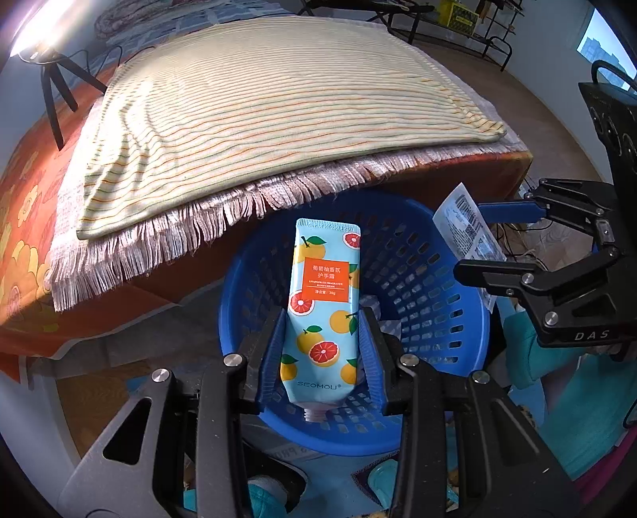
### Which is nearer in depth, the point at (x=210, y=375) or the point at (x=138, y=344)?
The point at (x=210, y=375).

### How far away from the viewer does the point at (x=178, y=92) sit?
20.8cm.

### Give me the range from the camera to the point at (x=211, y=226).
15.3cm.

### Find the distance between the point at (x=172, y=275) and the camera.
21.0cm.

